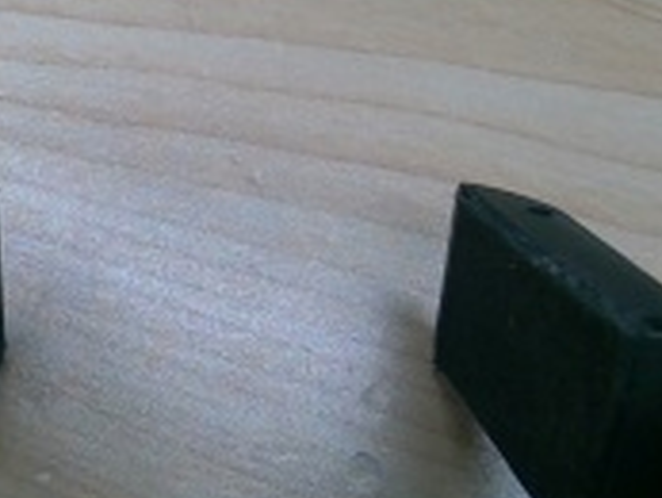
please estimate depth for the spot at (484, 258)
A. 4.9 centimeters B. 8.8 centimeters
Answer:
B. 8.8 centimeters
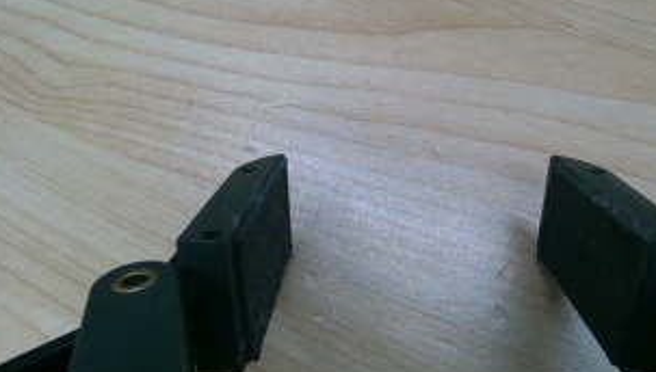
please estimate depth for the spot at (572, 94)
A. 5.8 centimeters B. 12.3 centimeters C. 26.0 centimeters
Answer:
B. 12.3 centimeters
